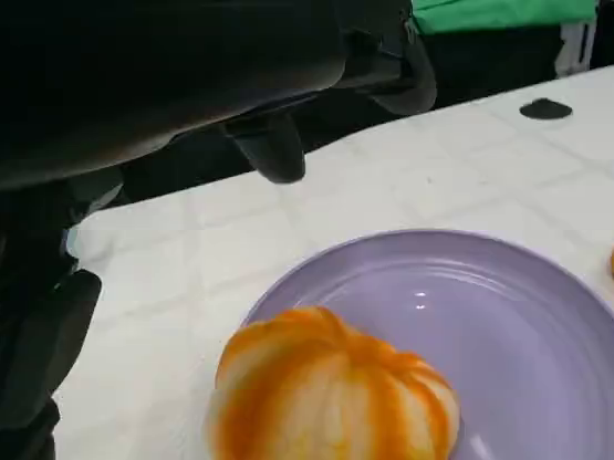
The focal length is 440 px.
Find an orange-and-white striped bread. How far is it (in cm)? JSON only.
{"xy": [336, 387], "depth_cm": 16.5}
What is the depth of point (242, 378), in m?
0.171
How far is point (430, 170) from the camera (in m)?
0.430
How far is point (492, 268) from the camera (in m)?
0.278
